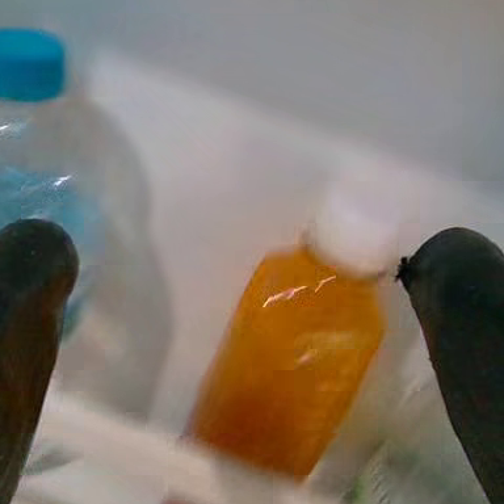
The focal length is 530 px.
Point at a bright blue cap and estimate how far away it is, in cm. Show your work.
Pixel: (19, 61)
Edge pixels: (19, 29), (19, 100)
Size in the image = 100 - 29 = 71 px
Physical size ≈ 2.4 cm
Distance from the camera = focal length × physical size / size in the image = 530 × 2.4 / 71 = 17.9 cm
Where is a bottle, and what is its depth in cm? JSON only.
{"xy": [307, 326], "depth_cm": 16.8}
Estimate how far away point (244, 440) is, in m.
0.19
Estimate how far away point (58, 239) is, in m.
0.09
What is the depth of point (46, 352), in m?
0.08
